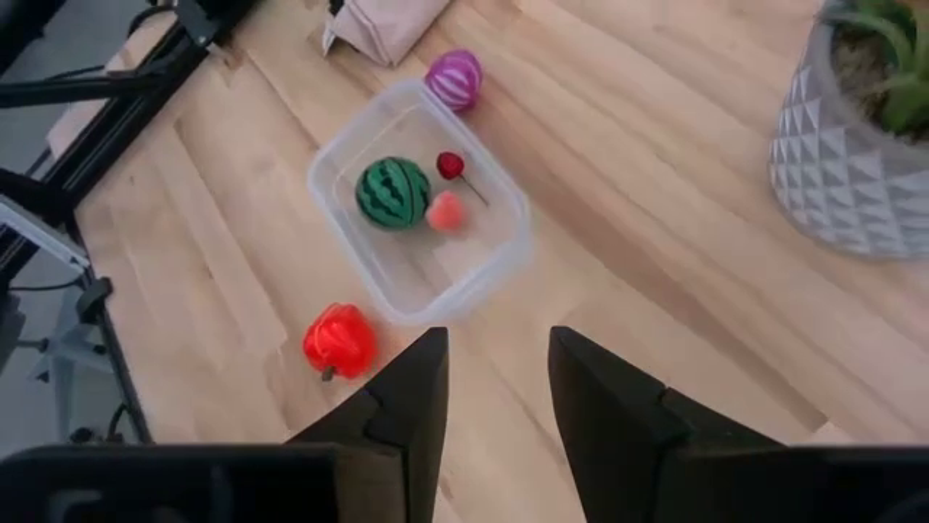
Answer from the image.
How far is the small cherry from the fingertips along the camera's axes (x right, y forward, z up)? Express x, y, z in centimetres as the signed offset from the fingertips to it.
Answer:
(-1.9, 29.5, 10.3)
